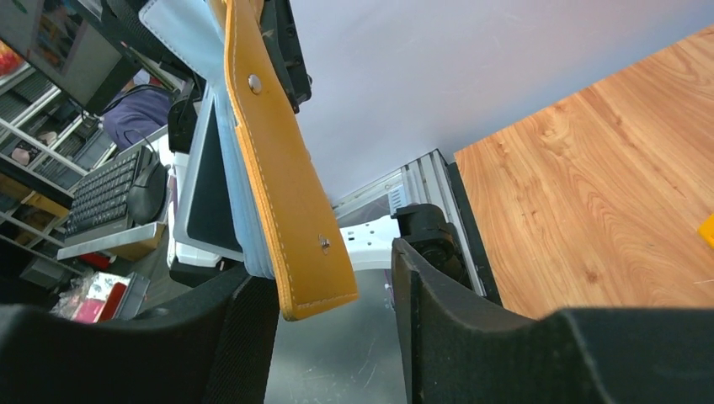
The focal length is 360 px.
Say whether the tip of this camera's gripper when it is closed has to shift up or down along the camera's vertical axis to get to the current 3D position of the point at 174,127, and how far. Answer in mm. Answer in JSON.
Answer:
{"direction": "up", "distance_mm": 86}

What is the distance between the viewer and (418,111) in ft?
2.35

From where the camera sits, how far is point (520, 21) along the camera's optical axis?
0.60m

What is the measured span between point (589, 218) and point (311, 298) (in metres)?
0.52

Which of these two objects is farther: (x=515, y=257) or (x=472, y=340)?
(x=515, y=257)

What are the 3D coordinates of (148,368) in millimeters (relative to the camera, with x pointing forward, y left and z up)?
(53, 30, -25)

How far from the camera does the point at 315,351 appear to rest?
647 millimetres

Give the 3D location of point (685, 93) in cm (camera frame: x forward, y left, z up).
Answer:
(52.5, -48.5, 15.5)

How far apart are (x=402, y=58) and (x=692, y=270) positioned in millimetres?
503

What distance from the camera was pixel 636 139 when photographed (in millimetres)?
527

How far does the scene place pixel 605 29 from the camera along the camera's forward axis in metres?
0.60

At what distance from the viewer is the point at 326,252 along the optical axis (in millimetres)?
125

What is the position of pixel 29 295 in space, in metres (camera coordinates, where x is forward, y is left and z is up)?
(3.673, 3.314, -0.983)

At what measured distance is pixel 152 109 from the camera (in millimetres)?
879

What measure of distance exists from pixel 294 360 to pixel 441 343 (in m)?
0.67

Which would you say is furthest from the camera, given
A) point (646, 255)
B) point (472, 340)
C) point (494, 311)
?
point (646, 255)

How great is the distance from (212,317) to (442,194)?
0.65 m

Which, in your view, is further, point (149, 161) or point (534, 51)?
point (534, 51)

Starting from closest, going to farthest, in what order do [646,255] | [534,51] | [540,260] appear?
[646,255] < [540,260] < [534,51]

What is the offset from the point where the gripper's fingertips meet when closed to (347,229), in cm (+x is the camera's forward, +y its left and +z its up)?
(34.9, 0.3, -2.1)

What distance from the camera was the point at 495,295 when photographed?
52.1cm

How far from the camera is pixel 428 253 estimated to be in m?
0.46

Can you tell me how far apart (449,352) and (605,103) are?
0.70 meters

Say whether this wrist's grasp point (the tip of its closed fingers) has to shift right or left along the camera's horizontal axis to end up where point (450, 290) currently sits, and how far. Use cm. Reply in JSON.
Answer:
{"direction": "right", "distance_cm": 3.0}

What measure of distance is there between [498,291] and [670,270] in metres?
0.19

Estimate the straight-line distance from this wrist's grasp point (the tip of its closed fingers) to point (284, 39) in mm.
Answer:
149

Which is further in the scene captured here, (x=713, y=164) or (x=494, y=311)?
(x=713, y=164)
